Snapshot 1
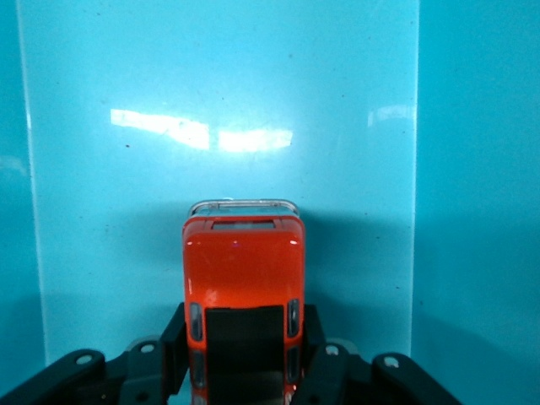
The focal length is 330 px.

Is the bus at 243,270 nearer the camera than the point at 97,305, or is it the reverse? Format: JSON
{"estimate": "bus at 243,270"}
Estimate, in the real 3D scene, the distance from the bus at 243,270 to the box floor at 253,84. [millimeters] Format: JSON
{"estimate_mm": 114}
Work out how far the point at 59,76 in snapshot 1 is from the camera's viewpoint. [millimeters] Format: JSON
{"estimate_mm": 176}
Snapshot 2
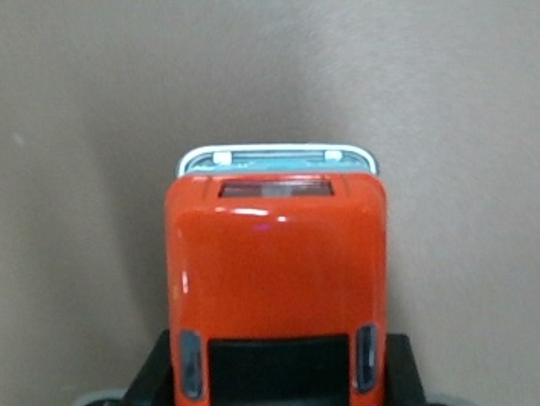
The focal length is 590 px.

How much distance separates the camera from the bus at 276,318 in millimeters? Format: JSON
{"estimate_mm": 121}
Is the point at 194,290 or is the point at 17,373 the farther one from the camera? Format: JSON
{"estimate": "point at 17,373"}
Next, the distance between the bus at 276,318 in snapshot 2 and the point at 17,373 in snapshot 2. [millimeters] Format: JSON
{"estimate_mm": 132}
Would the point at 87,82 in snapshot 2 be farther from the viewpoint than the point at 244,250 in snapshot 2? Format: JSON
{"estimate": true}
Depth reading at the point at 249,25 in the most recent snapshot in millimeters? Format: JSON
{"estimate_mm": 194}
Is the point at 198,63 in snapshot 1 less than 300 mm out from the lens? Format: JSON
{"estimate": true}
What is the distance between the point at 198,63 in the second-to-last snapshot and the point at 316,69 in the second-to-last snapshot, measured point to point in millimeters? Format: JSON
{"estimate_mm": 67}
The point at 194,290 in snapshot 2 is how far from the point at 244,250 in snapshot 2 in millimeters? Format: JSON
{"estimate_mm": 13}
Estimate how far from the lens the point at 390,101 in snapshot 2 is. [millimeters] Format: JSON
{"estimate_mm": 197}
